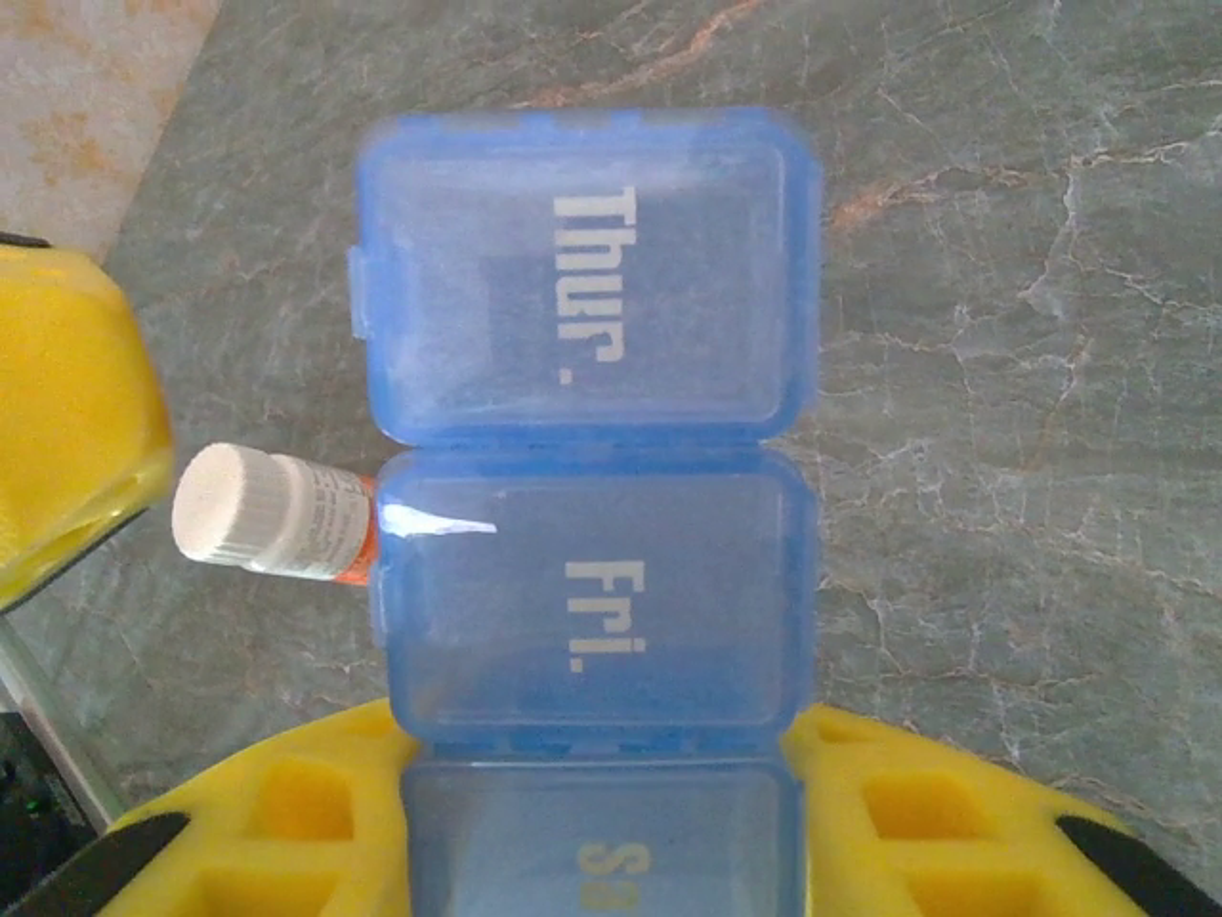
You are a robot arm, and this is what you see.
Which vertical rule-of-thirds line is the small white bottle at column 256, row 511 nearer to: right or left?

Left

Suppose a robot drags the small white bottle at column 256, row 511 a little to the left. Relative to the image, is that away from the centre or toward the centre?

Away from the centre

